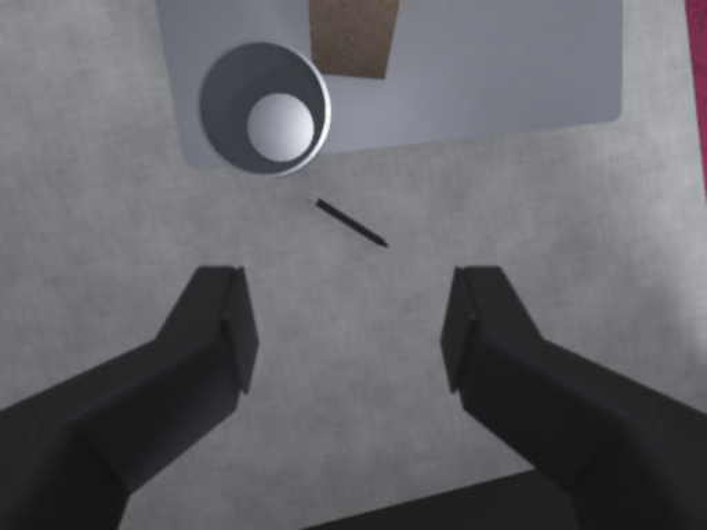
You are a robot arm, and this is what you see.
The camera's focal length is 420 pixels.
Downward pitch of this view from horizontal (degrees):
80
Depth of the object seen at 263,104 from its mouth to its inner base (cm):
9.1
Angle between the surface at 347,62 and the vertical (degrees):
25
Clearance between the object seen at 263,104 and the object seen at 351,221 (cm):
3.2
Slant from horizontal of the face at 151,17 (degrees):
2
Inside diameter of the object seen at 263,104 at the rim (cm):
9.5
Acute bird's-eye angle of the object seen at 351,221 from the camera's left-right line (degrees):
33
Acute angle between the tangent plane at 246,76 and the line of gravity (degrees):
11
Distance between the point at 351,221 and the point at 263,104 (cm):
14.0
